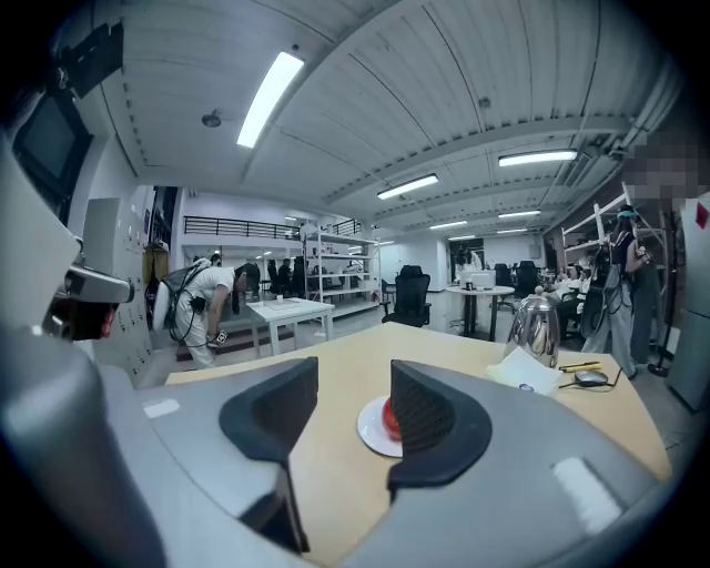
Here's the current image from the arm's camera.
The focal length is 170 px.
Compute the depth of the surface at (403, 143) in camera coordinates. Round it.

I'd say 2.0 m.

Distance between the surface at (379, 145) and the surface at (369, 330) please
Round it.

My estimate is 2.5 m.

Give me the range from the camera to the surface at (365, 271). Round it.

That's 4.8 m.

